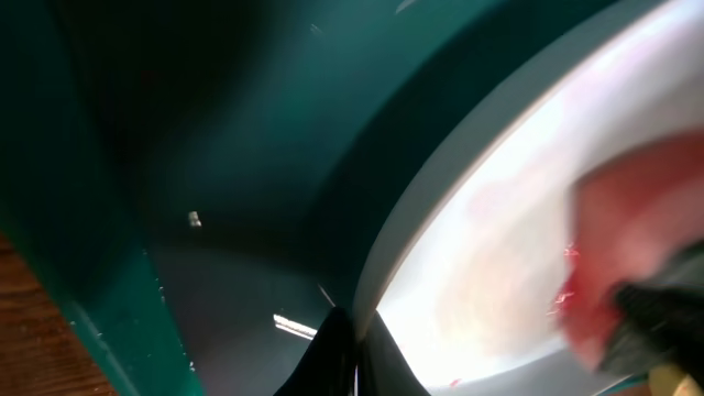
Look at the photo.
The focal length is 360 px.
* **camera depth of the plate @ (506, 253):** 11 centimetres
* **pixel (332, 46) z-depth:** 7 centimetres
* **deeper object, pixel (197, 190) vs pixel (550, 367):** Pixel (550, 367)
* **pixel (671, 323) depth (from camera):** 11 centimetres
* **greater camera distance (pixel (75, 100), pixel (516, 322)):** Pixel (516, 322)
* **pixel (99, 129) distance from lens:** 7 centimetres
